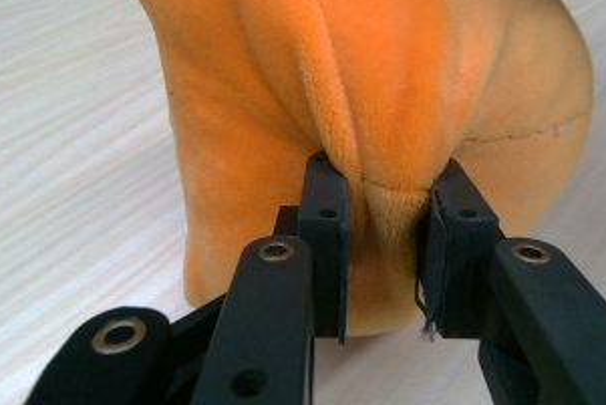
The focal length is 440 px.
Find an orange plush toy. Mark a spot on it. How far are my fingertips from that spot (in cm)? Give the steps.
Where the fingertips would meet: at (379, 192), depth: about 11.4 cm
Orange plush toy: at (369, 41), depth: about 8.9 cm
Forward = object depth - fingertip depth = 8.9 - 11.4 = -2.5 cm
Right of the fingertips: about -0.4 cm
Down from the fingertips: about -3.2 cm
Distance = sqrt(forward^2 + right^2 + down^2) = sqrt((-2.5)^2 + (-0.4)^2 + (-3.2)^2) = 4.1 cm
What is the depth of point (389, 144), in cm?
8.8
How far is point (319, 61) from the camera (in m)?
0.09
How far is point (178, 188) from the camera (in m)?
0.19
